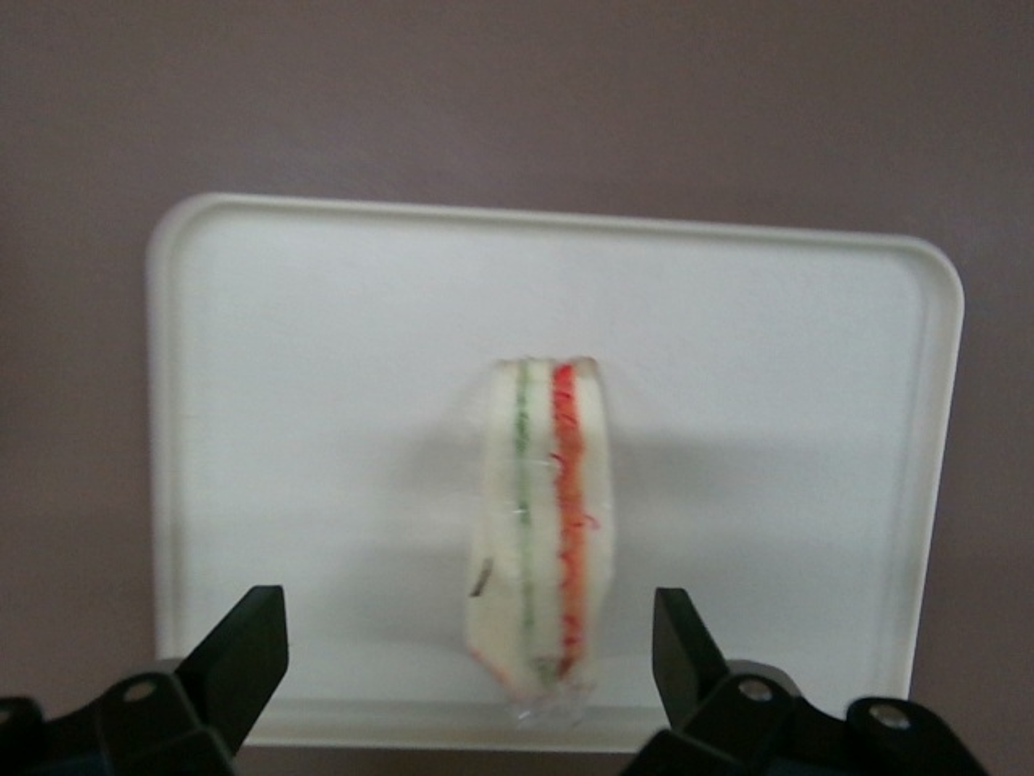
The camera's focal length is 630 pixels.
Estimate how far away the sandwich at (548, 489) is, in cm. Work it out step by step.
Real size ≈ 14.4 cm
Edge pixels: (524, 704), (563, 362)
Size in pixels = √((563 - 524)² + (704 - 362)²) = 344 px
Depth = focal length × real size / size in pixels = 630 × 14.4 / 344 = 26.4 cm
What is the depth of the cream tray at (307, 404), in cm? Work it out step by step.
Real size ≈ 38.6 cm
Edge pixels: (153, 464), (935, 511)
Size in pixels = √((935 - 153)² + (511 - 464)²) = 783 px
Depth = focal length × real size / size in pixels = 630 × 38.6 / 783 = 31.1 cm
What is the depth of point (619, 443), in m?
0.30
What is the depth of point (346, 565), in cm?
30.6
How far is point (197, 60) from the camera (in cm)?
27.8
